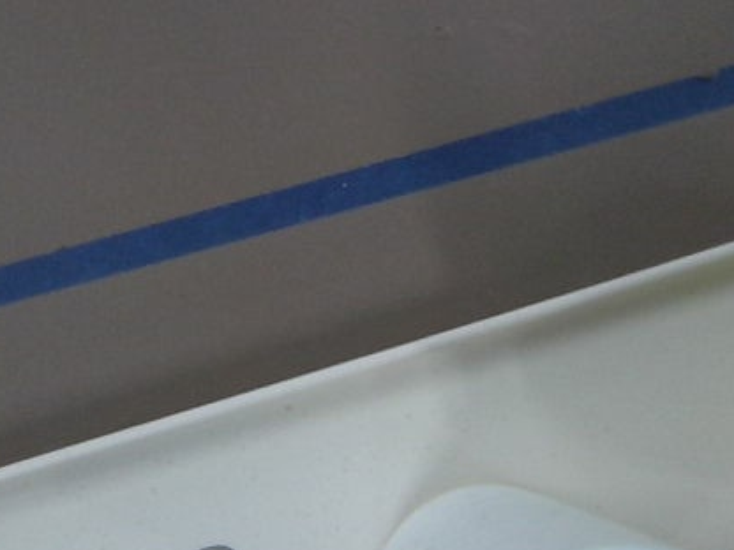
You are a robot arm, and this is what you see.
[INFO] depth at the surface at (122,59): 21 cm
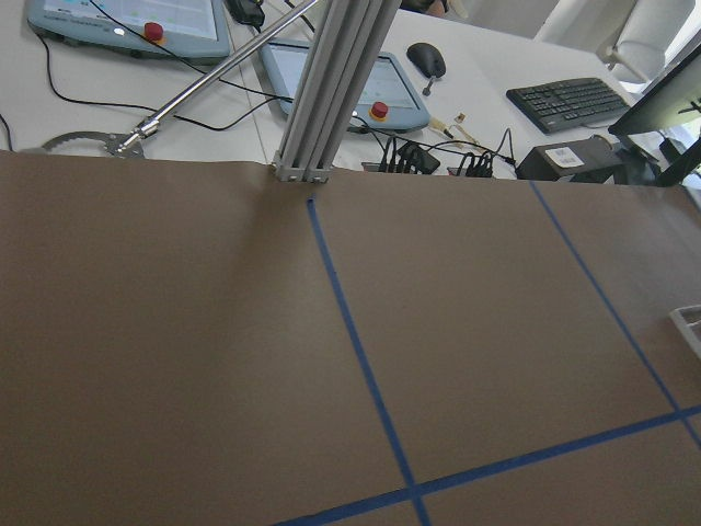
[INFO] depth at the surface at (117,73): 78 cm
